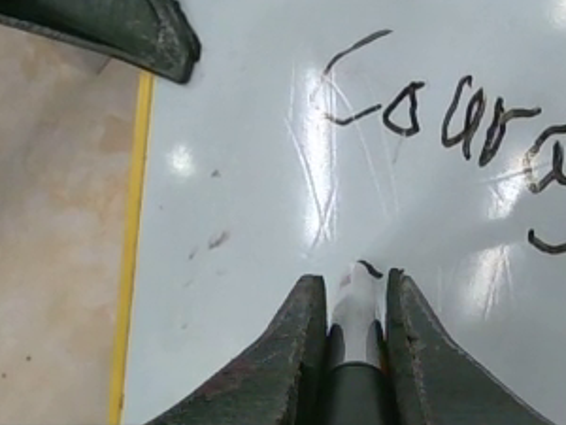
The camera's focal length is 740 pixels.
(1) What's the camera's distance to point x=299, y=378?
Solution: 98 mm
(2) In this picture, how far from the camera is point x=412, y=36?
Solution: 217 mm
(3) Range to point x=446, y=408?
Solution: 85 mm
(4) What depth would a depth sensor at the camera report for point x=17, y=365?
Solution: 428 mm
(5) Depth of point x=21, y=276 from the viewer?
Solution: 457 mm
